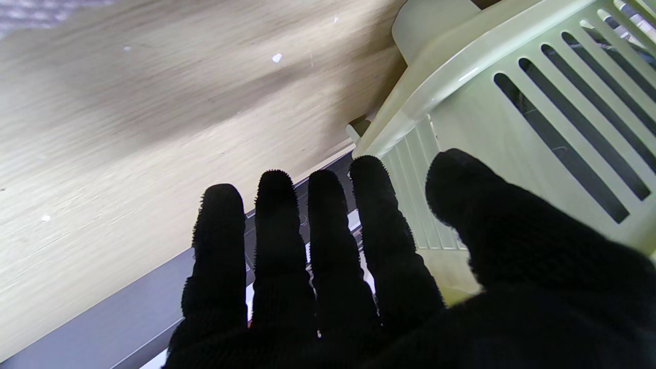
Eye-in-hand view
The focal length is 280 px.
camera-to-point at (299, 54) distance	16.5 cm
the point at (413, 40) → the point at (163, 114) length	16.2 cm
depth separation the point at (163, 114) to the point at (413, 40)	5.2 cm
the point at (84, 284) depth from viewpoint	32.1 cm
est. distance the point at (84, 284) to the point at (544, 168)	45.2 cm
